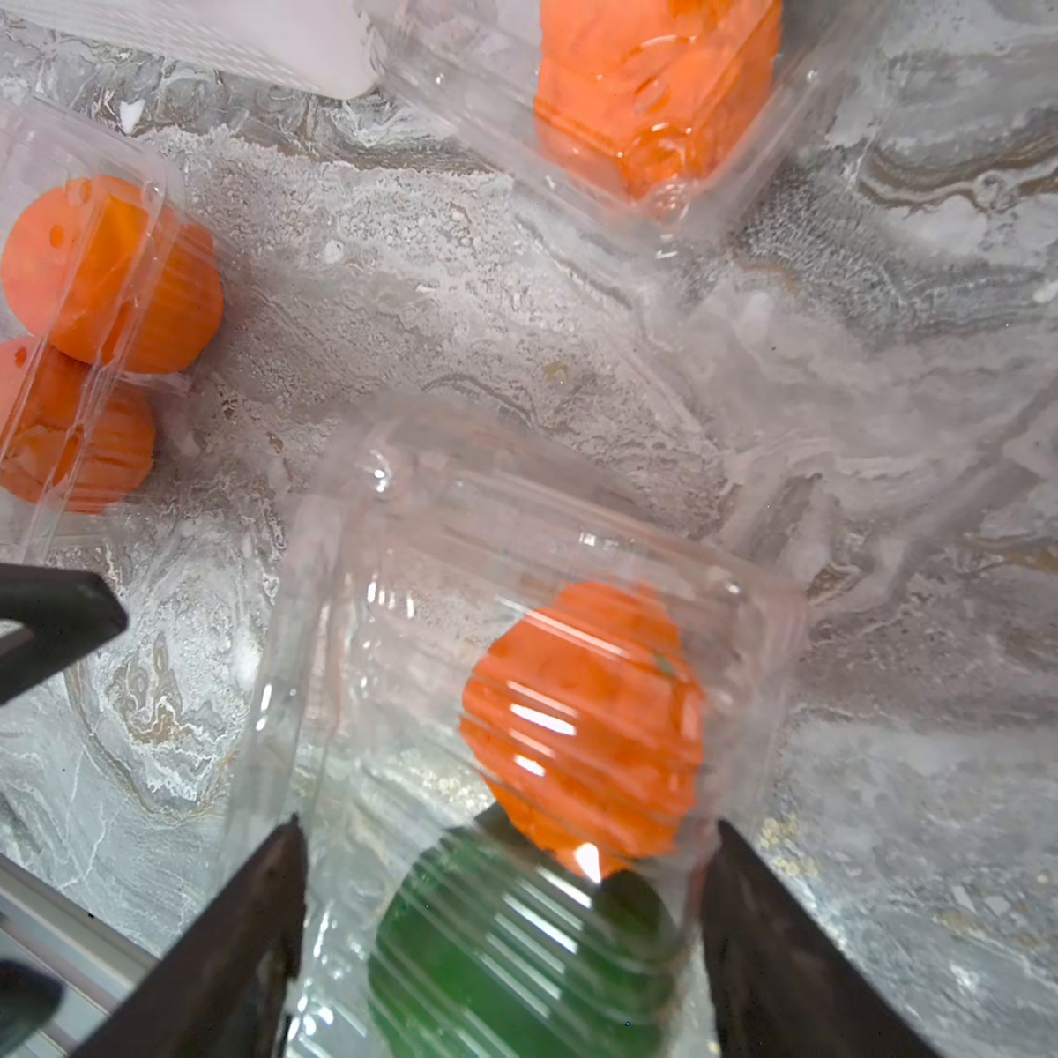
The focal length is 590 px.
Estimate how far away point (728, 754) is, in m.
0.182
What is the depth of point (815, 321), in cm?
18.1
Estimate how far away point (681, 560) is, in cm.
19.2
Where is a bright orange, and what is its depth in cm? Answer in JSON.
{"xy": [85, 222], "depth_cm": 22.0}
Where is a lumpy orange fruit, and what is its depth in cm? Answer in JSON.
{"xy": [14, 413], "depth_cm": 23.0}
